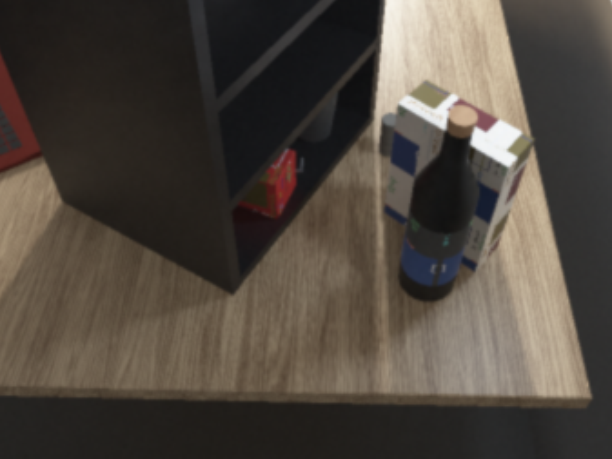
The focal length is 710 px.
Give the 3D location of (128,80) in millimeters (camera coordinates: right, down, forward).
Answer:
(-176, -148, 705)

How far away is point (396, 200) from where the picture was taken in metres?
0.970

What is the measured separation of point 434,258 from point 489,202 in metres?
0.094

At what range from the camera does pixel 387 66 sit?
120.5cm

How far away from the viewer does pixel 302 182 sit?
1.024m

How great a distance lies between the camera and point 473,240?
0.907 meters

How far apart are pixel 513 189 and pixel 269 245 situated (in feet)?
1.088

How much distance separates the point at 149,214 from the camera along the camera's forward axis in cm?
89.9

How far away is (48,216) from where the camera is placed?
3.320 ft

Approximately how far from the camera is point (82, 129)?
835 mm

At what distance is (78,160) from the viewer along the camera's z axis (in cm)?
90.0

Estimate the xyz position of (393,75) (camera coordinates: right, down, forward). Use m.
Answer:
(0.150, -0.265, 1.191)
